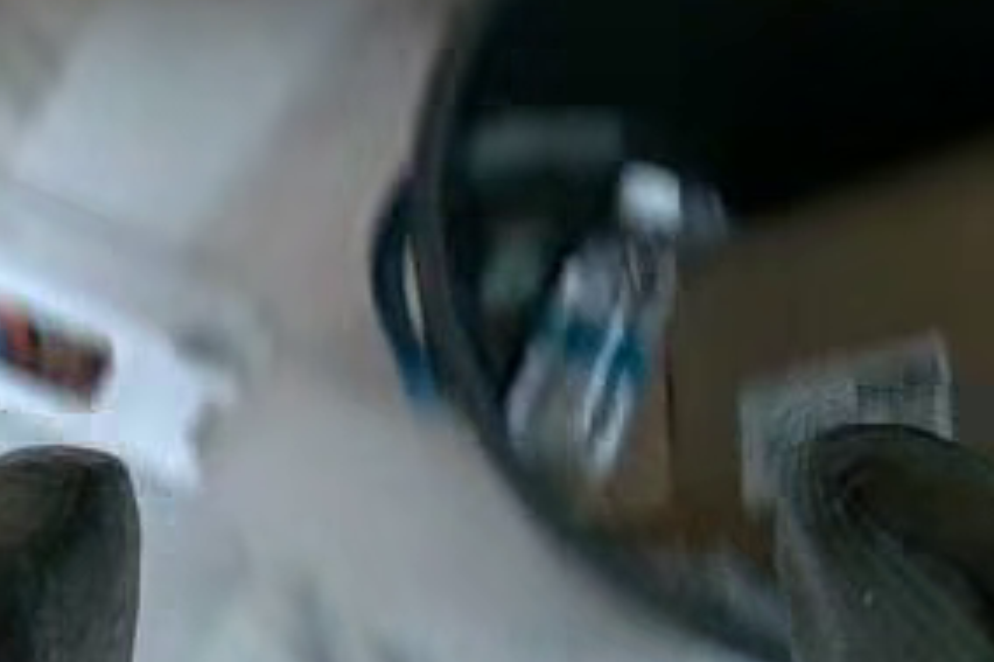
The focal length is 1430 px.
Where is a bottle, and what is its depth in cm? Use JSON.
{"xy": [596, 341], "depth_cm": 64.3}
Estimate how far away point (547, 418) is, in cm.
63.8
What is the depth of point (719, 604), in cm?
40.4
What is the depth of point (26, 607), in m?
0.073
